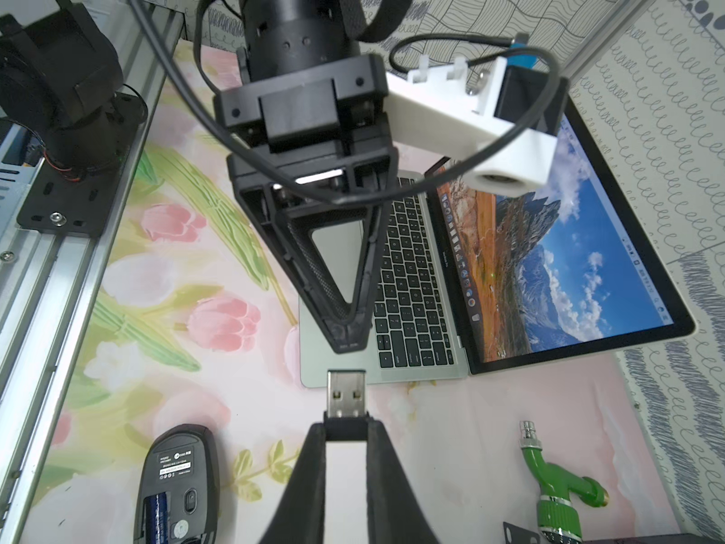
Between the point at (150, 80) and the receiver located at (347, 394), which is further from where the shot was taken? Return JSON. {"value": "point at (150, 80)"}
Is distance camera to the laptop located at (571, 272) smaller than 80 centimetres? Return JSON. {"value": true}
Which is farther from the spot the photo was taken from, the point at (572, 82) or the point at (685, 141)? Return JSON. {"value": "point at (572, 82)"}
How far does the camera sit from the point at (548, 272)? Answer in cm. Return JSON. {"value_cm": 34.6}
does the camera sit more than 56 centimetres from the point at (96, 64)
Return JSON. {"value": false}
